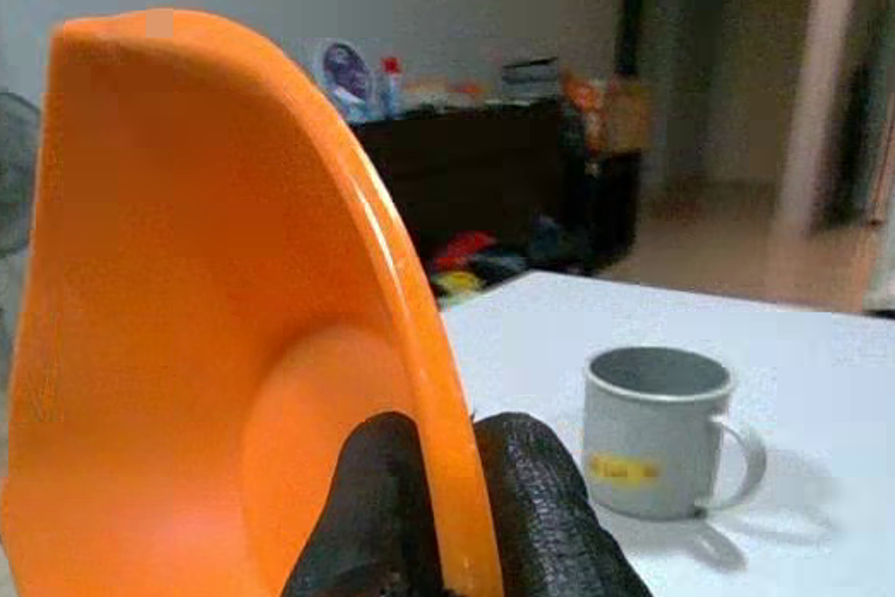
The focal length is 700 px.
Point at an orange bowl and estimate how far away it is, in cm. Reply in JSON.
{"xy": [168, 412], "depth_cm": 17.8}
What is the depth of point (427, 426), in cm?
6.5
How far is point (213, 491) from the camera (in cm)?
18.0
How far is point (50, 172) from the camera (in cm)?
14.0
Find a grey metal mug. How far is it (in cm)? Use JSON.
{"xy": [660, 433], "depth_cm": 39.7}
